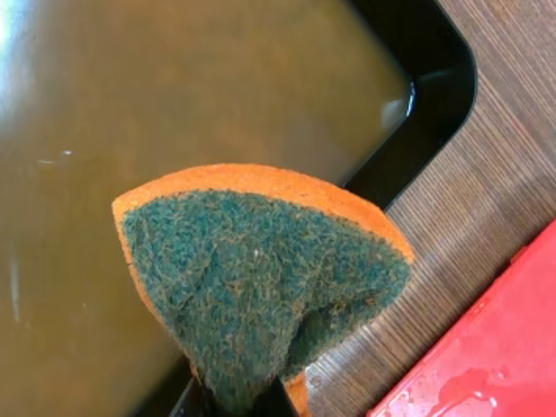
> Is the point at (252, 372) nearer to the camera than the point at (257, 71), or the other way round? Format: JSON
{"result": "point at (252, 372)"}
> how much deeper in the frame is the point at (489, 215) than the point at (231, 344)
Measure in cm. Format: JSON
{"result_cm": 19.7}
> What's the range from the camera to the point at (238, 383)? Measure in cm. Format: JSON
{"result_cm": 8.2}
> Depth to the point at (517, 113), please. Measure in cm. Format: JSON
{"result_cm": 28.1}
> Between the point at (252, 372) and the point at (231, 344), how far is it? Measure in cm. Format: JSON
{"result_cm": 0.6}
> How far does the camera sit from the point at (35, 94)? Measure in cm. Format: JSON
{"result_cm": 18.8}
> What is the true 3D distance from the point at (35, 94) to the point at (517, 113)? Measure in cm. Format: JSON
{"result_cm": 23.8}
